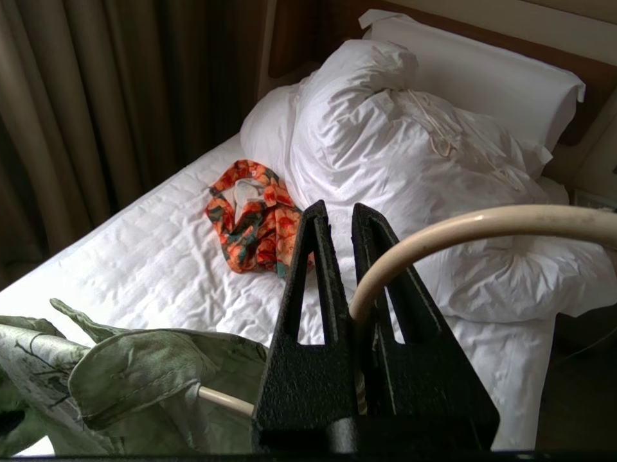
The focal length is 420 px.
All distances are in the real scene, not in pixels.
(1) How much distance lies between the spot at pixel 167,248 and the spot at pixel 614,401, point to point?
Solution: Somewhere around 182.2 cm.
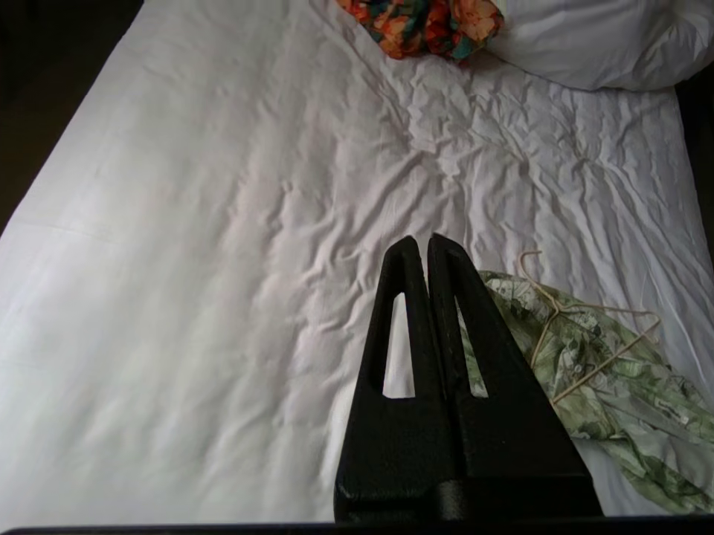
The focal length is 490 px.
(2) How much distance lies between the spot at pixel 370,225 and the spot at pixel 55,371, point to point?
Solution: Somewhere around 43.9 cm.
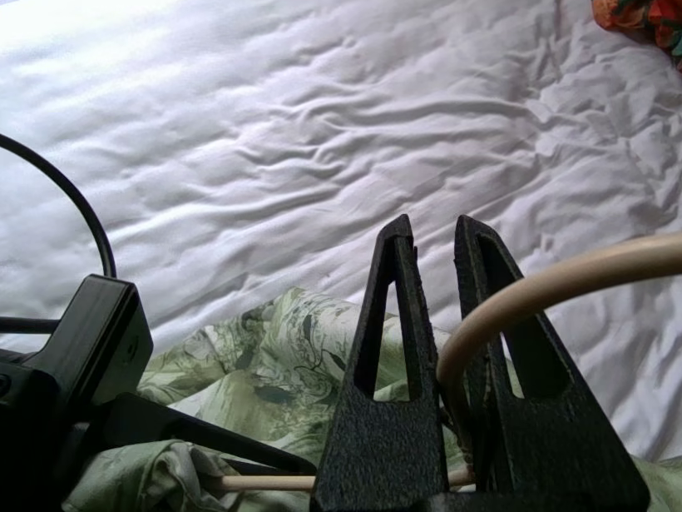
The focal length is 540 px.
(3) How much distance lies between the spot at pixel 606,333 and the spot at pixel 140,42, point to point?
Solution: Somewhere around 67.8 cm.
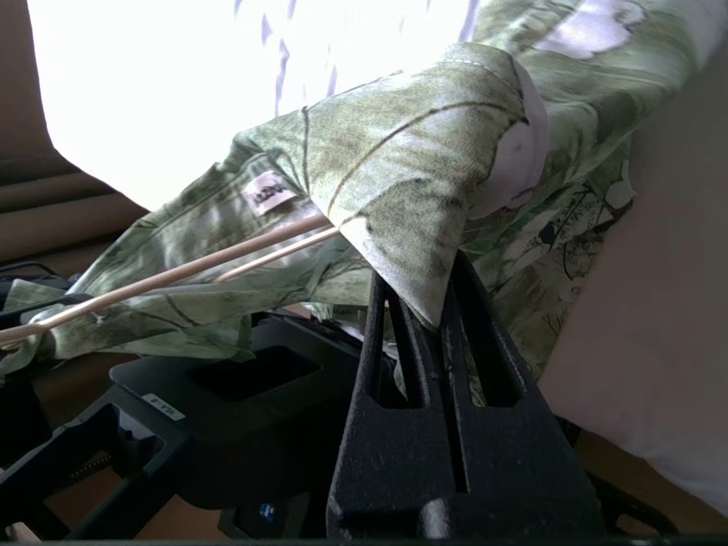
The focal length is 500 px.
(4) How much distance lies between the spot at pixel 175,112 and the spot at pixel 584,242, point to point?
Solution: Somewhere around 50.5 cm.
